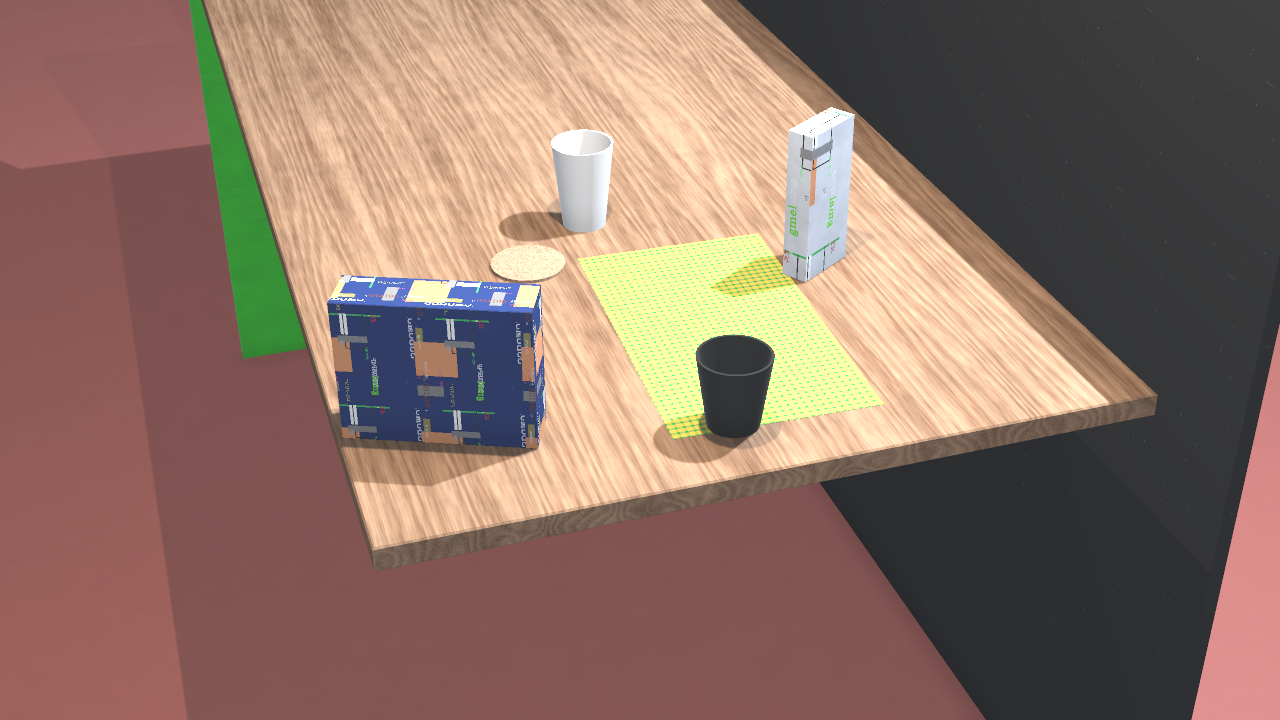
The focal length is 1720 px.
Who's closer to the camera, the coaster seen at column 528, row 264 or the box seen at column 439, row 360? The box
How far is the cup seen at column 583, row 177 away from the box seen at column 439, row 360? 49 centimetres
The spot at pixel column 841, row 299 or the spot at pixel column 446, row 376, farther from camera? The spot at pixel column 841, row 299
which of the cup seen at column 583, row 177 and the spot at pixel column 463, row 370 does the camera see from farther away The cup seen at column 583, row 177
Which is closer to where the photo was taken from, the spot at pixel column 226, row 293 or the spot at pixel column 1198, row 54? The spot at pixel column 1198, row 54
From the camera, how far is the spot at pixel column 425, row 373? 176 centimetres
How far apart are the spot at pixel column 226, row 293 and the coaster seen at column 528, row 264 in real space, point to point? 195 centimetres
